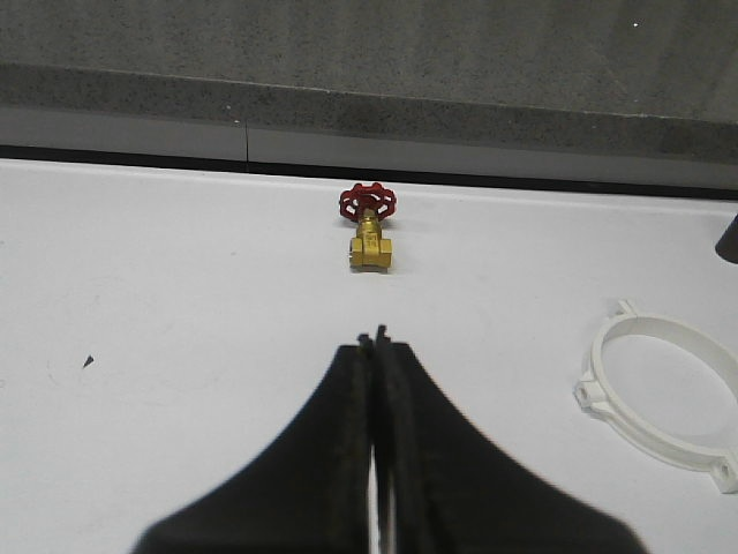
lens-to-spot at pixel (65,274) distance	443 millimeters
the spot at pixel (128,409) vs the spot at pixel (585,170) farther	The spot at pixel (585,170)
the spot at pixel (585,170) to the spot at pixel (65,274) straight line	496 millimeters
